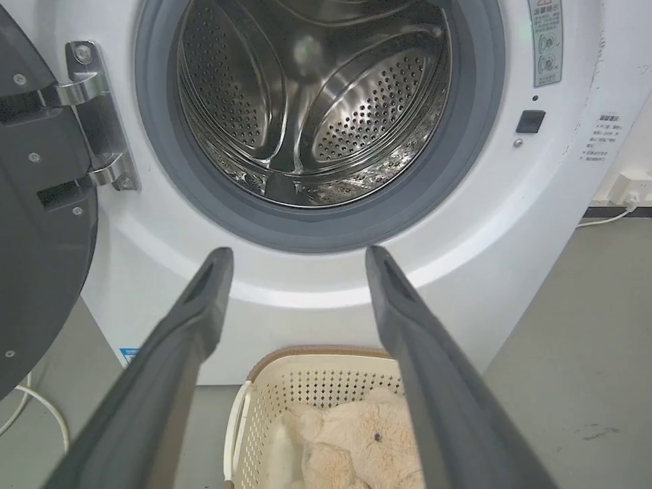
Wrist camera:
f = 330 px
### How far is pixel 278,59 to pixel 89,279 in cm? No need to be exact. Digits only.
35

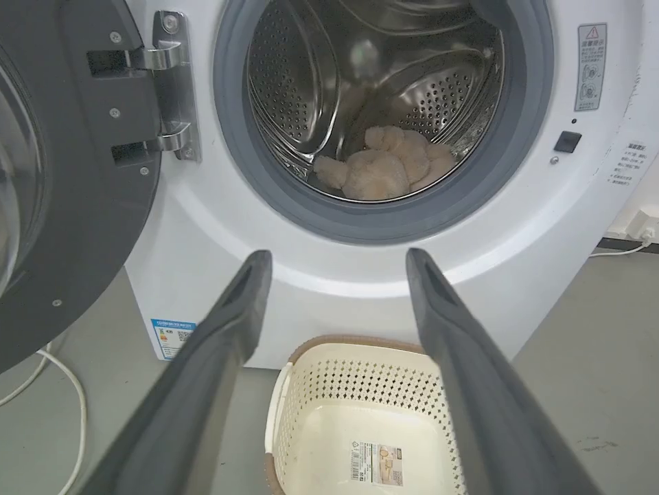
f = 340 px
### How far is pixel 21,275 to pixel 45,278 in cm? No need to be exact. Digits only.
2

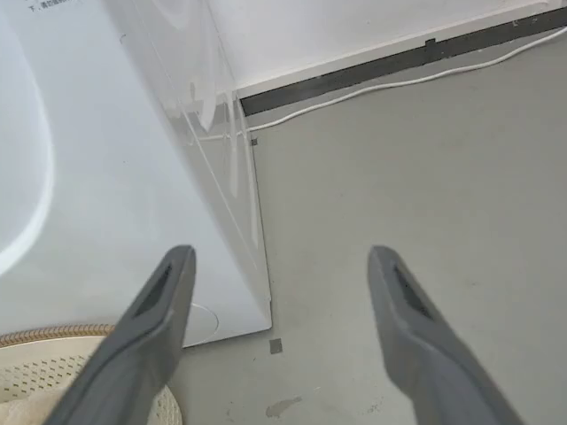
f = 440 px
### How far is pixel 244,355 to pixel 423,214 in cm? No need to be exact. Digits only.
34

